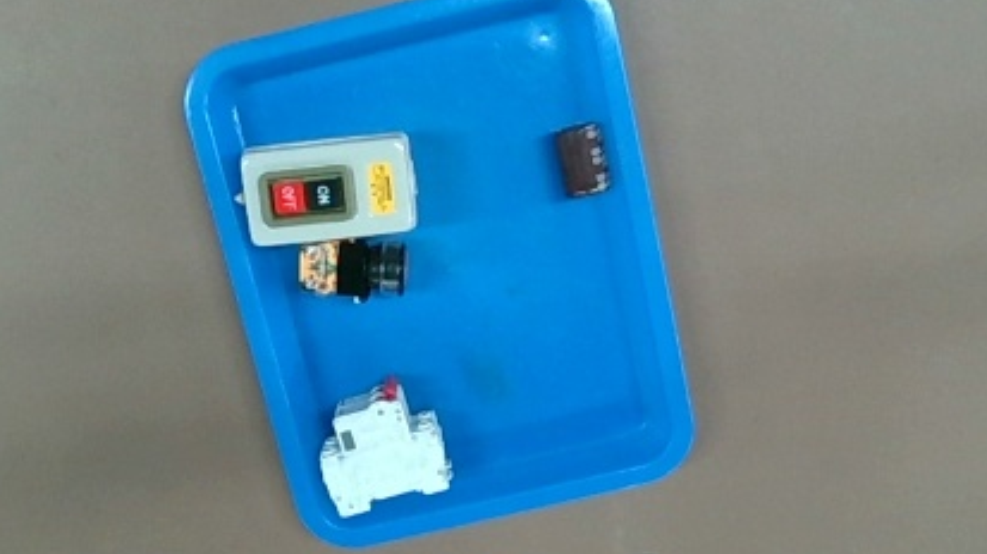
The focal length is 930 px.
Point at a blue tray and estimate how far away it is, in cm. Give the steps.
Pixel: (534, 333)
Edge pixels: (386, 7), (504, 514)
Size in pixels = √((504 − 386)² + (514 − 7)²) = 521 px
True size ≈ 33.1 cm
Depth = focal length × true size ÷ size in pixels = 930 × 33.1 ÷ 521 = 59.1 cm
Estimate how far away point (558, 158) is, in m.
0.593
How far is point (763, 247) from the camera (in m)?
0.606
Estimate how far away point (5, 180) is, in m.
0.597
